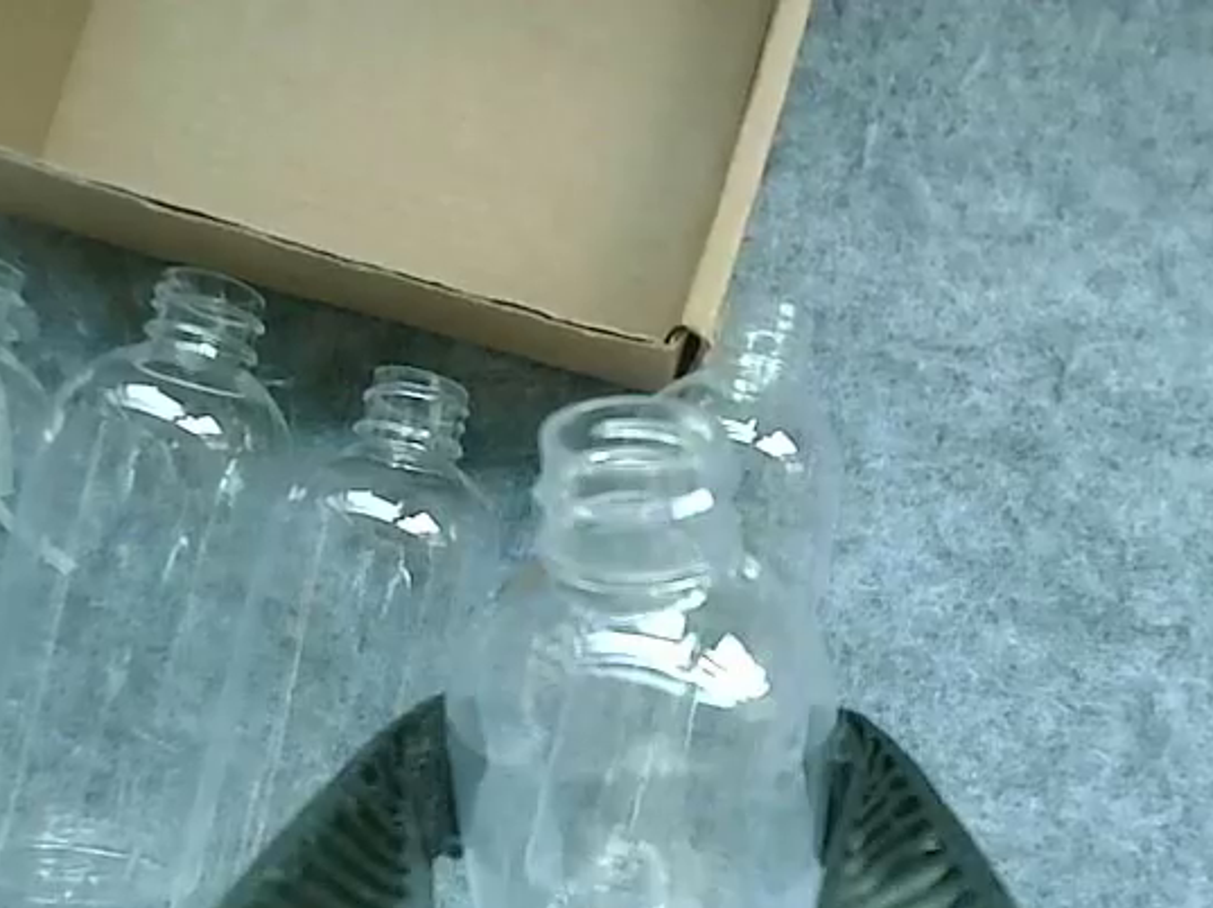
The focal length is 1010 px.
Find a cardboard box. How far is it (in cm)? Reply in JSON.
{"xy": [507, 175], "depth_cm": 21.4}
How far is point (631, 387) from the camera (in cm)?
20.8
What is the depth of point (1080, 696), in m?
0.20
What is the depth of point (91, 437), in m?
0.20
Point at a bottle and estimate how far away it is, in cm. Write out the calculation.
Position in the image: (75, 762)
Endpoints: (44, 899), (194, 268)
Span in the image = sqrt((194 - 44)^2 + (899 - 268)^2) = 649 px
Physical span: about 12.2 cm
Depth = focal length * physical span / span in the image = 1010 * 12.2 / 649 = 19.0 cm
